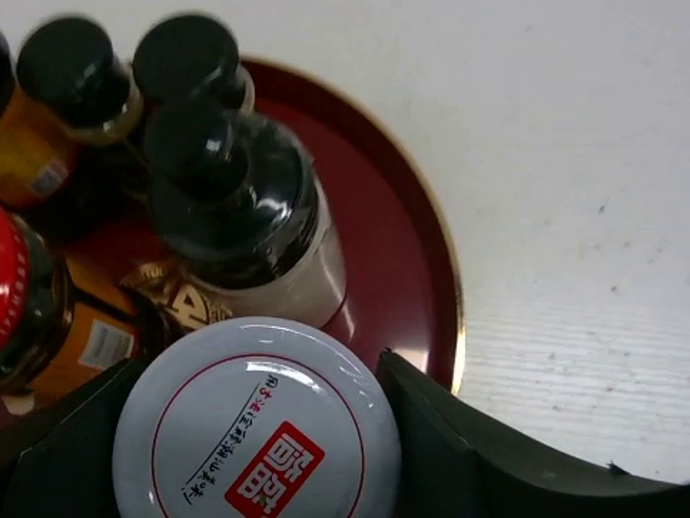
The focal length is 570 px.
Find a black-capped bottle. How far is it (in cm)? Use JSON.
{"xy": [241, 212], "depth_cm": 17.4}
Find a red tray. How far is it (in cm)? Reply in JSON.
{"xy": [402, 305], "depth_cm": 27.4}
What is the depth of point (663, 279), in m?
0.259
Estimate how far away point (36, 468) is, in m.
0.083
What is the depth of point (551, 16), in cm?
30.6
